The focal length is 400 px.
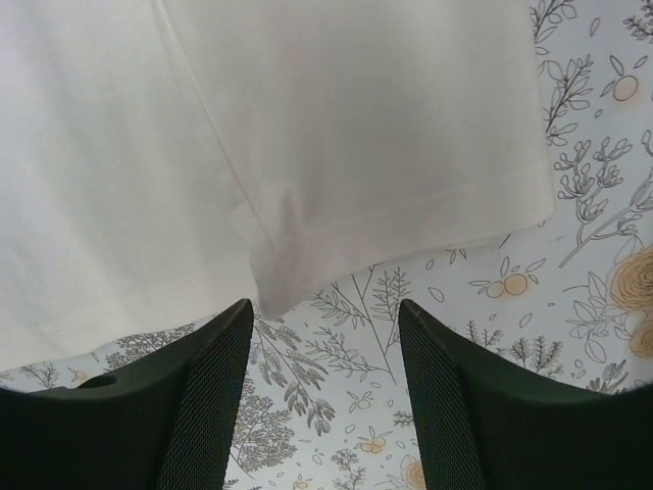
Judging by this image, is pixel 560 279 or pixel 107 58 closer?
pixel 107 58

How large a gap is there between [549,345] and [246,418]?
184mm

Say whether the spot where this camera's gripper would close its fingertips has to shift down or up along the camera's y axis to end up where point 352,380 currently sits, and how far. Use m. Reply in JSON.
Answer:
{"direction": "down", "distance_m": 0.057}

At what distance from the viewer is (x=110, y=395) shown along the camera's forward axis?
5.5 cm

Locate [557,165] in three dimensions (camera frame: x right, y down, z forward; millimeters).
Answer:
(98, -36, 169)

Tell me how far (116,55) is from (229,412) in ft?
0.454

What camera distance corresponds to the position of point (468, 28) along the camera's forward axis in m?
0.145

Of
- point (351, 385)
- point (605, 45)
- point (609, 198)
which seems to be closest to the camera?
point (605, 45)

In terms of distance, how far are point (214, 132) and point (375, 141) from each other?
0.220 ft

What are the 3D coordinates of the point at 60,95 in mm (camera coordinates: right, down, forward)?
(-108, -63, 161)

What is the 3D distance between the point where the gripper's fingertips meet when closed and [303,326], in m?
0.070

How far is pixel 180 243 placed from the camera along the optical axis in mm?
192

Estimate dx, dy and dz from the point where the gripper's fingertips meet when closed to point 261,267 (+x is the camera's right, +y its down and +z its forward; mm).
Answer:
(-31, -10, 49)

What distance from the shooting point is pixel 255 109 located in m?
0.162

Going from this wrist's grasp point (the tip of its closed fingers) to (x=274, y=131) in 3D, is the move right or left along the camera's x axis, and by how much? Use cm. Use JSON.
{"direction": "left", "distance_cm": 2.0}

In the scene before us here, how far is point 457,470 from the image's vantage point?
0.079m

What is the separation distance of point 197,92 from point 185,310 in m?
0.112

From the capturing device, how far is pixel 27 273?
20.4cm

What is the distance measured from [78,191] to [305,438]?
19.6 cm

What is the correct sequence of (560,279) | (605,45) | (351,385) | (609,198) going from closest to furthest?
(605,45) → (609,198) → (560,279) → (351,385)

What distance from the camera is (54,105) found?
0.163 metres

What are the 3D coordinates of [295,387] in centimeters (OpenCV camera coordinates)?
(-1.9, 8.2, 23.7)

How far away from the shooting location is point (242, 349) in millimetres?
130

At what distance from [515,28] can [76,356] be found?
273mm

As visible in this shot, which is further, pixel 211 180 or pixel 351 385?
pixel 351 385

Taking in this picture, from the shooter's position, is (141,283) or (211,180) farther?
(141,283)

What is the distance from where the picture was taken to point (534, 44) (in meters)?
0.147
